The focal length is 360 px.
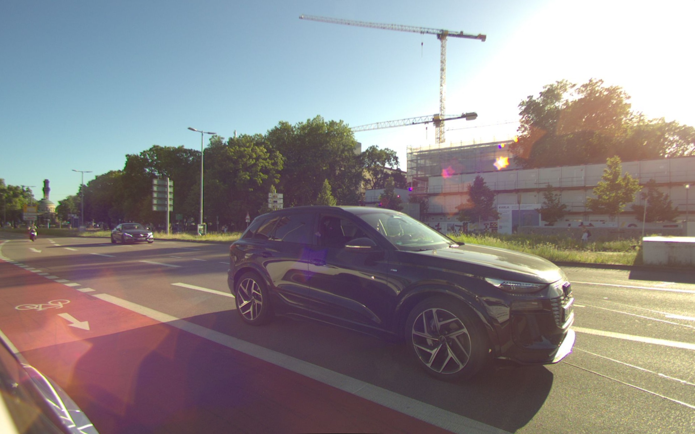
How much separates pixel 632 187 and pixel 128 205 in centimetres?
8338

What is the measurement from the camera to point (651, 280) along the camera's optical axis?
317 inches

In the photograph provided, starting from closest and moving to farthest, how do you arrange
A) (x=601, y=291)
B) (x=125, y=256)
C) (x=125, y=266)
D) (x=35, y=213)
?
(x=601, y=291) < (x=125, y=266) < (x=125, y=256) < (x=35, y=213)

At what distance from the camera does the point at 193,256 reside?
15.8 meters

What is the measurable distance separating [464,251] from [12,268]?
15.0 meters

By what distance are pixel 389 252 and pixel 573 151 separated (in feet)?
182

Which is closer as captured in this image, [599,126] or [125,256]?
[125,256]

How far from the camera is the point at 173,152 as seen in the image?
7528 centimetres

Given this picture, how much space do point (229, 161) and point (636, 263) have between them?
6401 cm

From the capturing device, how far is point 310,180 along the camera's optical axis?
254ft

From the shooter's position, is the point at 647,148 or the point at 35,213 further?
the point at 35,213

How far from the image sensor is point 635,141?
149 feet

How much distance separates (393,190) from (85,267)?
90.1 feet

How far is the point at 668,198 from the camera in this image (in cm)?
3473

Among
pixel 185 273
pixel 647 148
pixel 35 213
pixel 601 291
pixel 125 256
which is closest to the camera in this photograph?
pixel 601 291

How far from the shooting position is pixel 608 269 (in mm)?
9893

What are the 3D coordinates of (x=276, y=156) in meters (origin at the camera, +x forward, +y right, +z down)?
(67.82, -12.36, -10.76)

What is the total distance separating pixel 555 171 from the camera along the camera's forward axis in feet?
144

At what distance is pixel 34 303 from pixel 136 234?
19917 mm

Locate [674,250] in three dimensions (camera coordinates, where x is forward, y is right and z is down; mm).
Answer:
(9568, 8816, 886)

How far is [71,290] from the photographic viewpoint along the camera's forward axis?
8.05 meters

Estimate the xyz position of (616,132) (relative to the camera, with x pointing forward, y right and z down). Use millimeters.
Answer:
(45483, 34627, -10245)

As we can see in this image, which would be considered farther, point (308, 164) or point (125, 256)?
point (308, 164)
